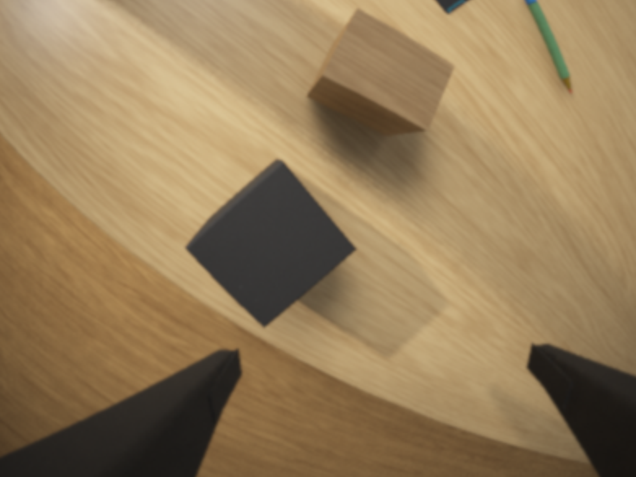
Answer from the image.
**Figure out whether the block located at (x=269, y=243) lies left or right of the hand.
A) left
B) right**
A)

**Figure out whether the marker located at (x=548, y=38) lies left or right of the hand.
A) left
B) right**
B)

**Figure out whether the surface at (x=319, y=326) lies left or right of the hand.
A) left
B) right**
A)

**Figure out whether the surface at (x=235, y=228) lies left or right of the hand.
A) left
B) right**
A)

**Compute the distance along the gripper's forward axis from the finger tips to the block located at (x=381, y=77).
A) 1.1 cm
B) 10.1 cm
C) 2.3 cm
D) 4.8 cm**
B)

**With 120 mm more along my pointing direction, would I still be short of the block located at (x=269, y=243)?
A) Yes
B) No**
B)

